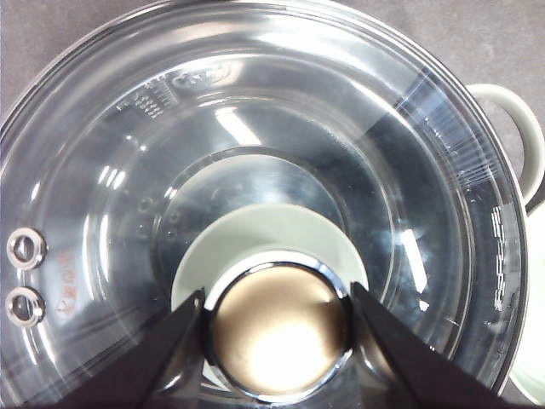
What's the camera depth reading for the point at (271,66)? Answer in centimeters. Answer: From the viewpoint of this photo, the point at (271,66) is 18.6 cm away.
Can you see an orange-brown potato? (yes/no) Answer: no
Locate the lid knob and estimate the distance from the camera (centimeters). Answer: (277,333), 11.0 cm
